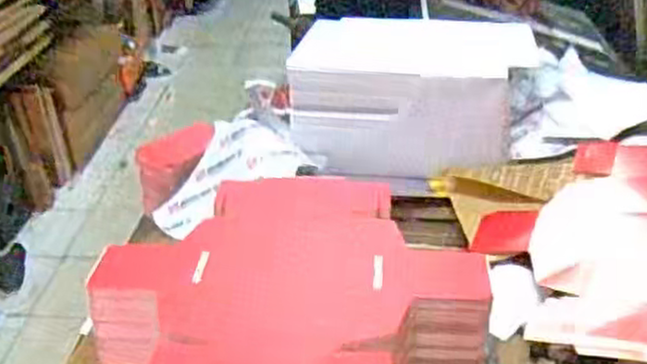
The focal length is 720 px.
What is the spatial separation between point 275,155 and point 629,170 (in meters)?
0.57

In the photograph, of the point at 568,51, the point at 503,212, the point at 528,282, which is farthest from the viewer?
the point at 568,51

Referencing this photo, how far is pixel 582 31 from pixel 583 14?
1.95 inches

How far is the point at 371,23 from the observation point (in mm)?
1412

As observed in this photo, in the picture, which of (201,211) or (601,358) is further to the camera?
(201,211)

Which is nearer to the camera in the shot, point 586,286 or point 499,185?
point 586,286

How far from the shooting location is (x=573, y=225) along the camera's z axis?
1.04m

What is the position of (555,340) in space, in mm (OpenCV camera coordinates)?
(300, 204, 924)

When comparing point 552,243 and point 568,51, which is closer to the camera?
point 552,243

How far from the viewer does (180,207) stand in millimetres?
1216

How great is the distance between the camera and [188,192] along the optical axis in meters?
1.22

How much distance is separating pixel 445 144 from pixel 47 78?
1.95 m

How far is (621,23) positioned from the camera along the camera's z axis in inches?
78.81

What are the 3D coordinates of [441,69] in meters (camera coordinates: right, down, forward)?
(0.199, -0.191, 1.220)

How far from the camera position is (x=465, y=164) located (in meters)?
1.20

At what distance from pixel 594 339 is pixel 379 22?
30.01 inches

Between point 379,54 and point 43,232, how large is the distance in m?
1.82

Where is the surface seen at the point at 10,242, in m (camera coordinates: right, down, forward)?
(-1.043, 0.201, 2.398)

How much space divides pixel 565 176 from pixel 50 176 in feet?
6.88

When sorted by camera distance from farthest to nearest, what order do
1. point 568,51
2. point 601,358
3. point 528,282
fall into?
point 568,51
point 528,282
point 601,358

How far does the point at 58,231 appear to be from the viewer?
108.38 inches

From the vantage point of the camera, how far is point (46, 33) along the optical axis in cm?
255.1

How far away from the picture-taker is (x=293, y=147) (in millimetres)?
1252
